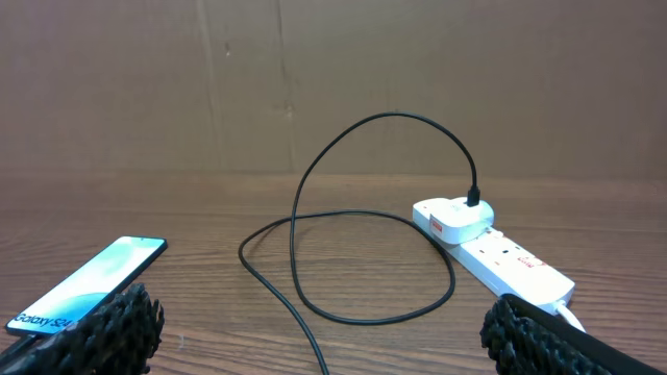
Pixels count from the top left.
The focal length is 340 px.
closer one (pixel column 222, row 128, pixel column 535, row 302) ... Pixel column 535, row 302.
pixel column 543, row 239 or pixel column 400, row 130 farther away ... Pixel column 400, row 130.
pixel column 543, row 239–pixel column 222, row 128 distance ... 0.555 metres.
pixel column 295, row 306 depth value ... 0.346 metres.
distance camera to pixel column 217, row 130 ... 0.650 metres.
